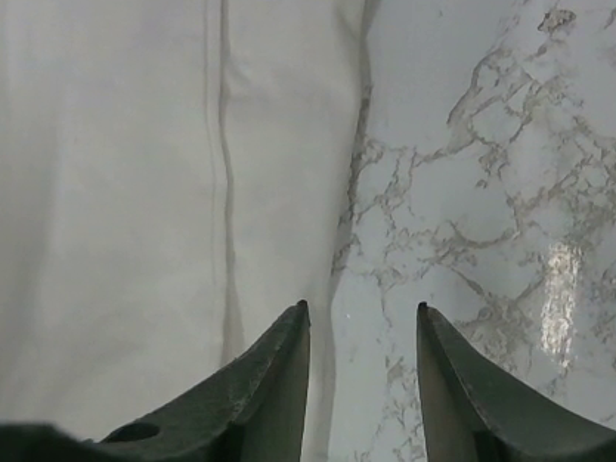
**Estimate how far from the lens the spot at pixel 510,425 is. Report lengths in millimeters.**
72 millimeters or so.

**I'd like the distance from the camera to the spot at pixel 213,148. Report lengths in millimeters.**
237 millimeters or so.

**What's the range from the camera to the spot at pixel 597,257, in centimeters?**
Around 19.9 centimeters.

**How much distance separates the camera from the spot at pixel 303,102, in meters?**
Approximately 0.227 meters.

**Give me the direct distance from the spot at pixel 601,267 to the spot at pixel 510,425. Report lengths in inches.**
~5.9 inches

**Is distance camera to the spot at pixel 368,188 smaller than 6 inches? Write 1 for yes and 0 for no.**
0

